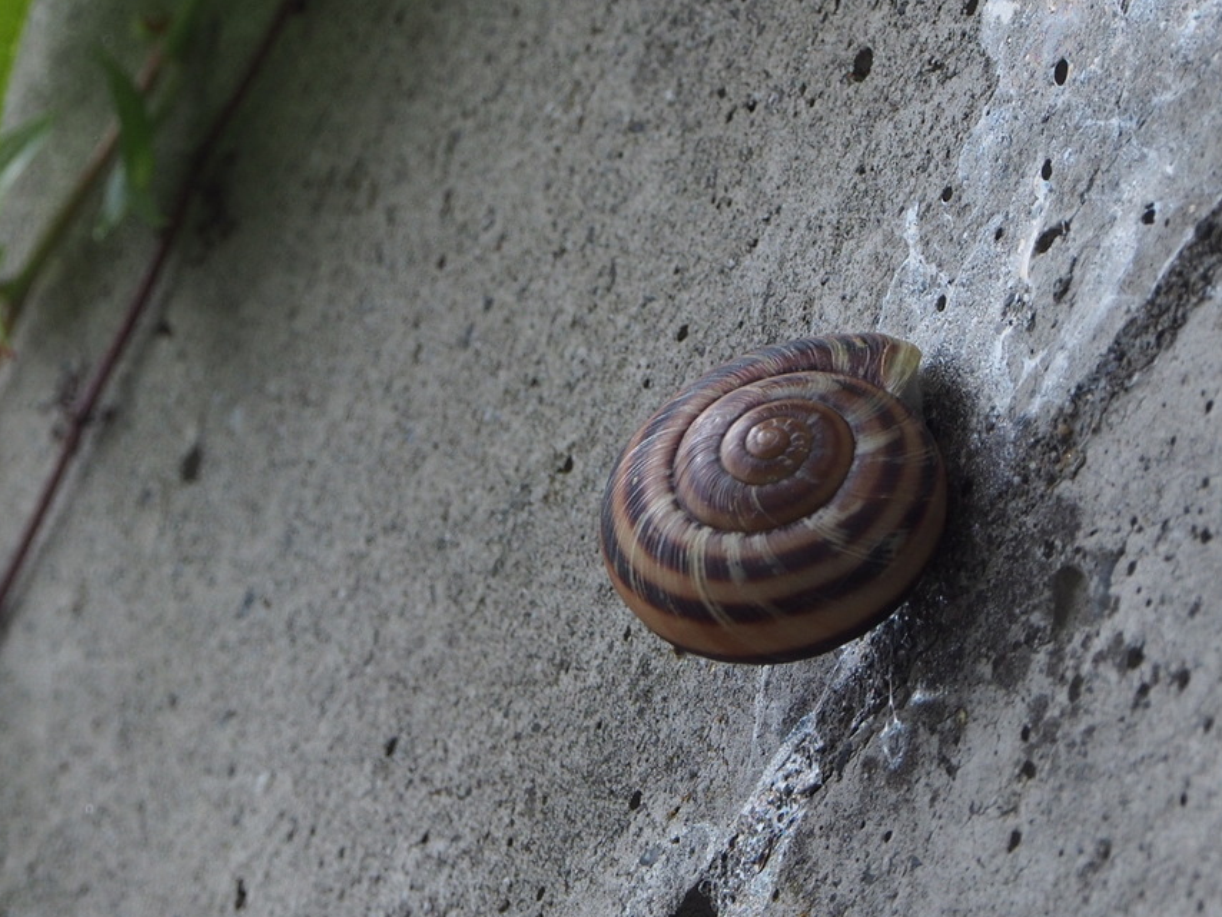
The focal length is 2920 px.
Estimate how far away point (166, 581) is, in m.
0.32
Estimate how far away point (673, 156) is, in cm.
28.0
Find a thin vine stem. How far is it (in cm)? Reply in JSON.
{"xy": [77, 195], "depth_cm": 34.2}
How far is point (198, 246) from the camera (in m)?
0.33
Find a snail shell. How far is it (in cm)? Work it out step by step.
Pixel: (779, 502)
Endpoints: (636, 613), (922, 359)
Span in pixels = √((922 - 636)² + (613 - 359)²) = 383 px
Real span ≈ 3.2 cm
Depth = focal length · real span / span in pixels = 2920 · 3.2 / 383 = 24.4 cm
